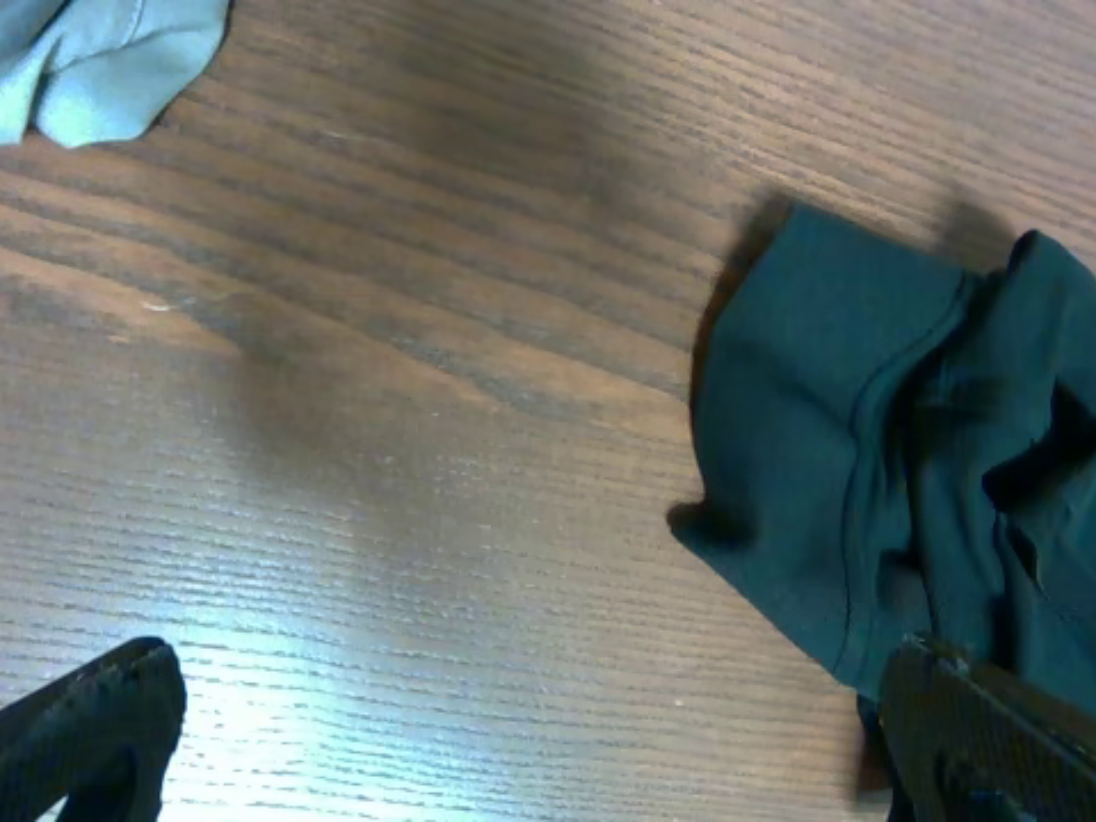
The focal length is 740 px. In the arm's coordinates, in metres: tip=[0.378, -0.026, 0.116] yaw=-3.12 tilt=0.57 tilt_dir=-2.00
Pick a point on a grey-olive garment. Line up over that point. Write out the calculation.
Grey-olive garment: pixel (122, 53)
Going straight down, the gripper lands at: (414, 547)
Gap right in the image ≈ -0.079 m
Gap up in the image ≈ 0.130 m
Image right, in the arm's axes = (cos(yaw), sin(yaw)) = (cos(-3.12), sin(-3.12)) = (-1.000, -0.022)
Image up, in the arm's axes = (-sin(yaw), cos(yaw)) = (0.022, -1.000)
Move = gap right * image right + gap up * image up = -0.079 * (-1.000, -0.022) + 0.130 * (0.022, -1.000) = (0.082, -0.128) m
New position = tip + move = (0.378, -0.026) + (0.082, -0.128) = (0.460, -0.154) m
Length of the move = sqrt(0.082^2 + (-0.128)^2) = 0.152 m
Already lined up (within 0.02 m)? 0.152 >= 0.02, so no
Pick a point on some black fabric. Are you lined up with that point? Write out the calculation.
Black fabric: pixel (973, 492)
Going straight down, the gripper lands at: (414, 547)
Gap right in the image ≈ 0.181 m
Gap up in the image ≈ 0.017 m
Image right, in the arm's axes = (cos(yaw), sin(yaw)) = (cos(-3.12), sin(-3.12)) = (-1.000, -0.022)
Image up, in the arm's axes = (-sin(yaw), cos(yaw)) = (0.022, -1.000)
Move = gap right * image right + gap up * image up = 0.181 * (-1.000, -0.022) + 0.017 * (0.022, -1.000) = (-0.181, -0.021) m
New position = tip + move = (0.378, -0.026) + (-0.181, -0.021) = (0.197, -0.047) m
Length of the move = sqrt((-0.181)^2 + (-0.021)^2) = 0.182 m
Lined up (within 0.02 m)? 0.182 >= 0.02, so no
